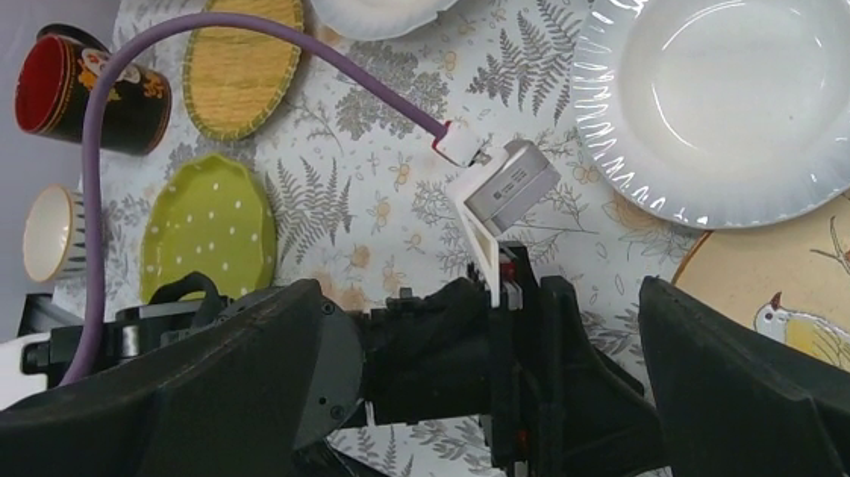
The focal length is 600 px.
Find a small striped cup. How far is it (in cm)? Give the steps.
Position in the image: (55, 249)
Endpoints: (54, 185), (54, 279)
Size in pixels = 279 − 185 = 94 px
True size ≈ 10.9 cm
Distance = focal length × true size ÷ size in pixels = 600 × 10.9 ÷ 94 = 69.6 cm
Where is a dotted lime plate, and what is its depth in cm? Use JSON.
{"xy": [209, 223], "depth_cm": 58.7}
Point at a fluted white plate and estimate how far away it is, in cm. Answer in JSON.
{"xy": [749, 67], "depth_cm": 34.2}
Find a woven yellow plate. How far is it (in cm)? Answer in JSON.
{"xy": [237, 74], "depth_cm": 59.7}
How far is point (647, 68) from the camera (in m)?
0.367
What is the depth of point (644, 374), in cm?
35.8
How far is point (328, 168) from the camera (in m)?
0.522
